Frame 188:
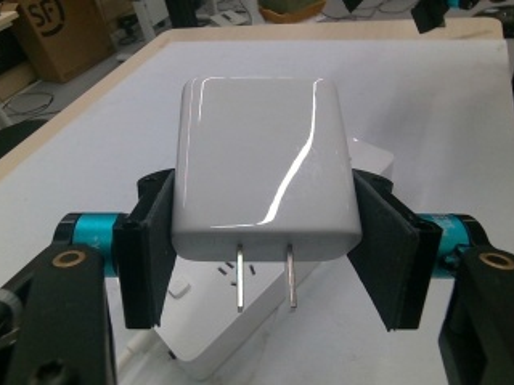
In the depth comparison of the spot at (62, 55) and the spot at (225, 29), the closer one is the spot at (225, 29).
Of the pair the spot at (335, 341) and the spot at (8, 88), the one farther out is the spot at (8, 88).
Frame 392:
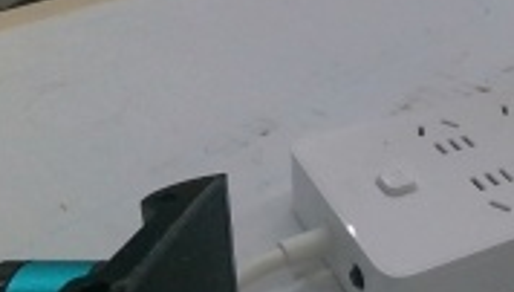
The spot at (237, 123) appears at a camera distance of 12.6 in.
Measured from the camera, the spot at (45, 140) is 12.7 in away.
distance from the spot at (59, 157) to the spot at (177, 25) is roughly 6.0 in
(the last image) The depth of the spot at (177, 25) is 16.9 in.
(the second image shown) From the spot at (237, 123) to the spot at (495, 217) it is 6.0 in.
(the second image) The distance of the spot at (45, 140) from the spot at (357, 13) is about 8.6 in.
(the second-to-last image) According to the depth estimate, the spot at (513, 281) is 2.6 in from the camera.
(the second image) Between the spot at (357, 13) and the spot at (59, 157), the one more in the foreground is the spot at (59, 157).
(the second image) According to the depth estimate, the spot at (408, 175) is 8.7 in from the camera.
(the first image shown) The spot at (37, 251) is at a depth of 11.7 in.
